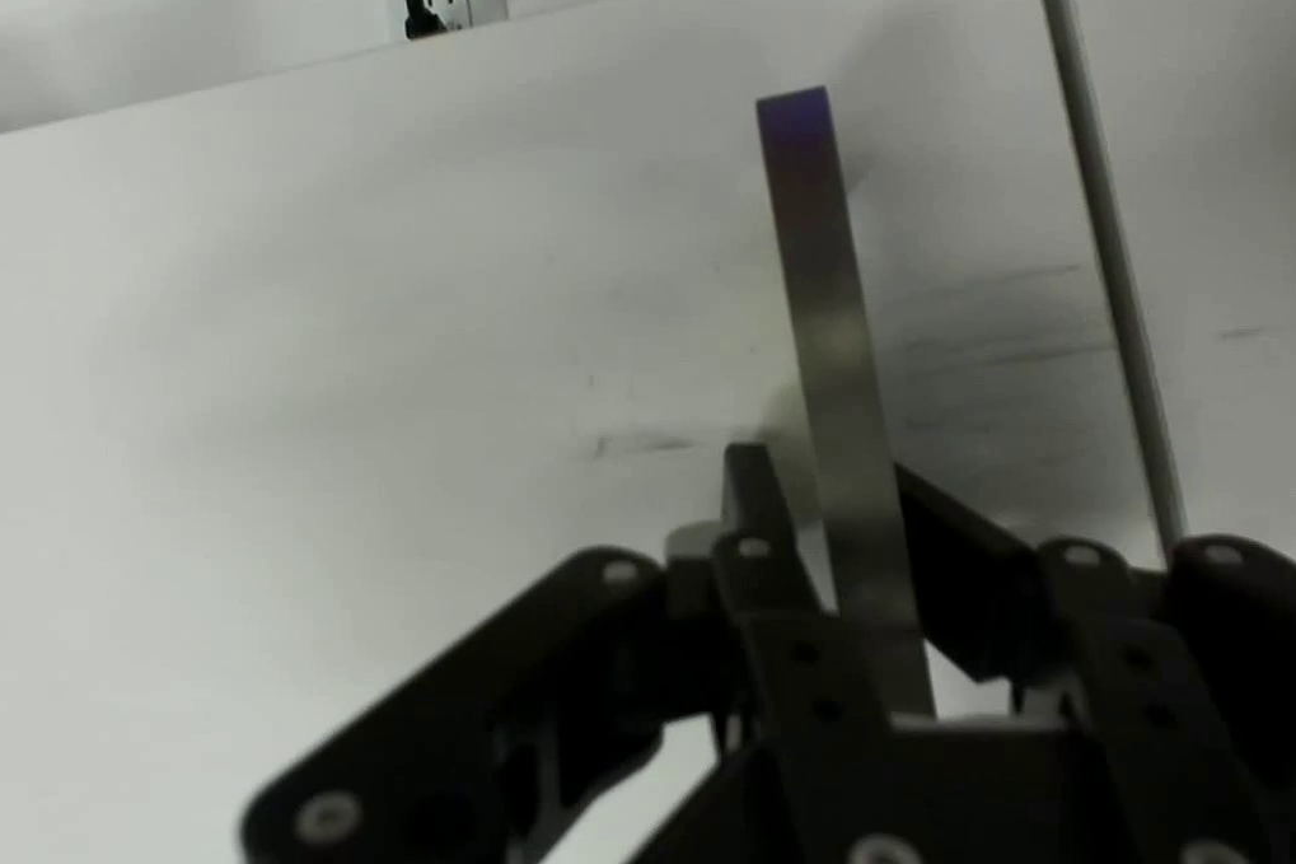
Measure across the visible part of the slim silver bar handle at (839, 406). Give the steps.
Actual span ≈ 1.2 cm
Edge pixels: (806, 412), (880, 399)
Apparent span = sqrt((880 - 806)^2 + (412 - 399)^2) = 75 px
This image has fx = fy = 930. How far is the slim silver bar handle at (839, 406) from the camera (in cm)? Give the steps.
Distance from the camera = focal length * actual span / apparent span = 930 * 1.2 / 75 = 14.9 cm
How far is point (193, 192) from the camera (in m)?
0.208
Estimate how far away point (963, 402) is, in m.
0.183
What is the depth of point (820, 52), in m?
0.193
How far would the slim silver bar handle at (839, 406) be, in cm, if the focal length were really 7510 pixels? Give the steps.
Distance from the camera = focal length * actual span / apparent span = 7510 * 1.2 / 75 = 120.2 cm
